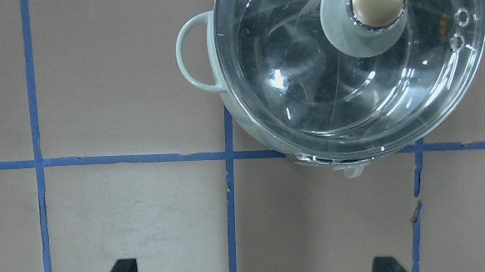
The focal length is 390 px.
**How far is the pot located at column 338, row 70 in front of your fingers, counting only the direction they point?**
About 0.298 m.

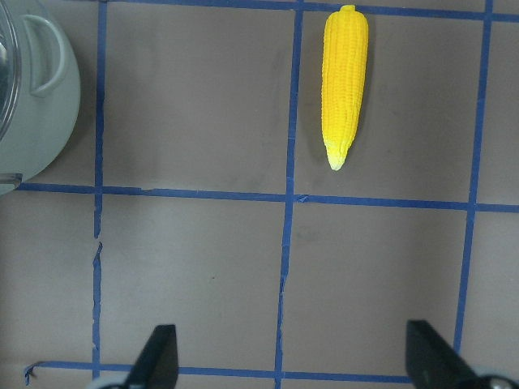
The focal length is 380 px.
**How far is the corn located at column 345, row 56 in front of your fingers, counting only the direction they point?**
About 0.285 m.

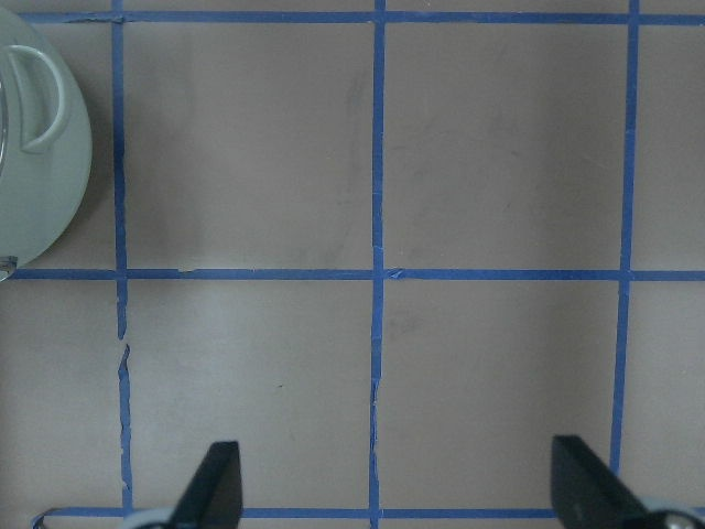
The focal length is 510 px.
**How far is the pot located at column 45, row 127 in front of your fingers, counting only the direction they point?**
About 0.223 m.

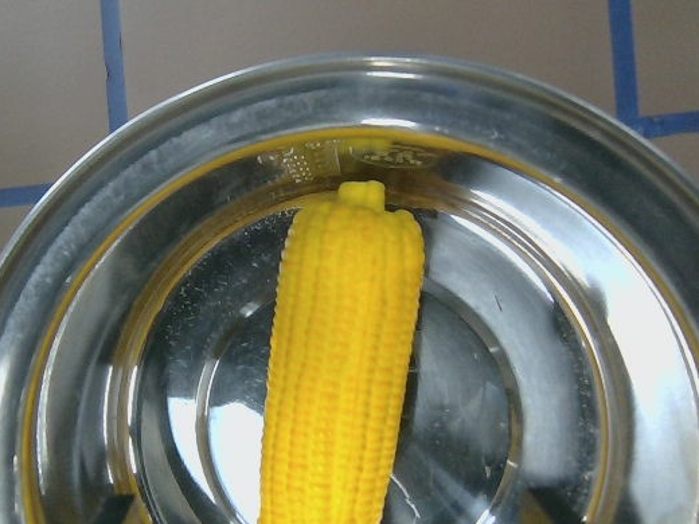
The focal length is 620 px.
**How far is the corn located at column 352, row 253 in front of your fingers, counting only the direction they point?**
About 0.065 m.

